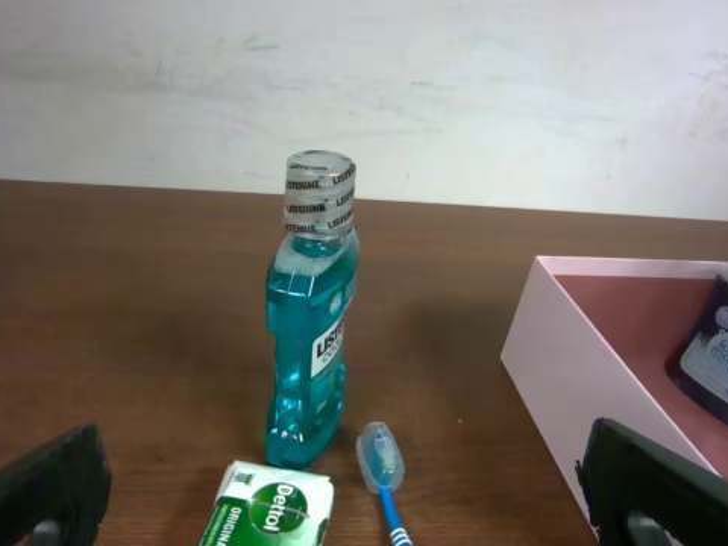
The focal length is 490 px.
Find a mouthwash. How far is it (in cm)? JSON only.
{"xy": [311, 334], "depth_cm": 23.1}
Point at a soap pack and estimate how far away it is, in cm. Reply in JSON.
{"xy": [269, 508], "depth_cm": 22.7}
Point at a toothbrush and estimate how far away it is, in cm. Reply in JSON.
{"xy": [381, 464], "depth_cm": 27.1}
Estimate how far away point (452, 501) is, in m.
0.276
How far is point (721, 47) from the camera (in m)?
0.566
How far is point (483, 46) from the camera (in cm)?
54.7
